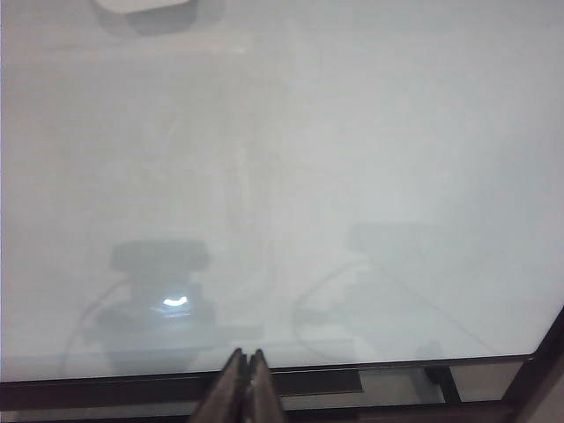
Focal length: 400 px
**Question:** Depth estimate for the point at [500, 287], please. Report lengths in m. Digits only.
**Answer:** 0.439

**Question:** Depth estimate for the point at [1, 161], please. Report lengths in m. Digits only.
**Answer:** 0.303

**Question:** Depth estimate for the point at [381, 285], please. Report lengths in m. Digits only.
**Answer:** 0.423

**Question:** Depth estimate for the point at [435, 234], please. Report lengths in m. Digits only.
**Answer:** 0.381

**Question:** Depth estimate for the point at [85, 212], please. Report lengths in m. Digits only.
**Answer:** 0.338

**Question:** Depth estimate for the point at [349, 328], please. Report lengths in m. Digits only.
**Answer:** 0.470

